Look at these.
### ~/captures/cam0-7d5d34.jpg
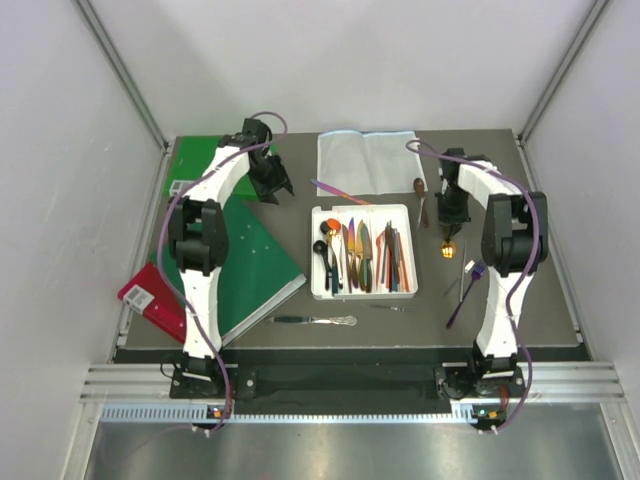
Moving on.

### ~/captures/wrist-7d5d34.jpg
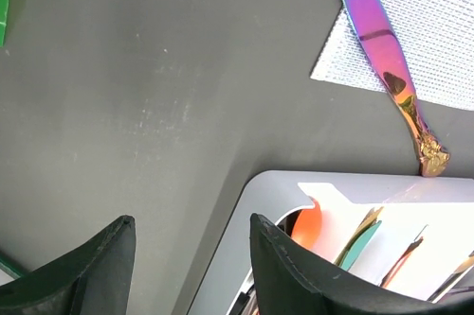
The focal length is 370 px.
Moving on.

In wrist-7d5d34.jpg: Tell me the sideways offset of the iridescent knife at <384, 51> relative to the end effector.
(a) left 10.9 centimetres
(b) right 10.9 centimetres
(b)
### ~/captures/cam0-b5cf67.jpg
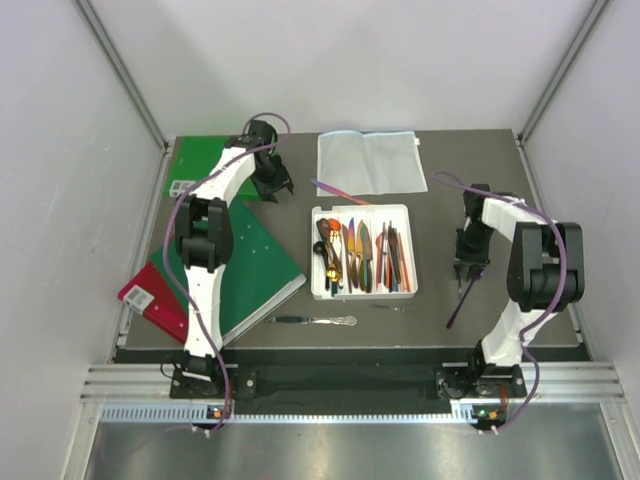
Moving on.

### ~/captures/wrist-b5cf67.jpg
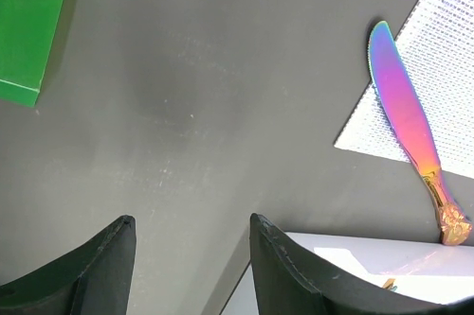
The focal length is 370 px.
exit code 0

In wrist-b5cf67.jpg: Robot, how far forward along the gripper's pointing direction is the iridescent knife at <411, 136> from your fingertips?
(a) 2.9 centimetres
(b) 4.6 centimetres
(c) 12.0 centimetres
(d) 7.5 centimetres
(d)
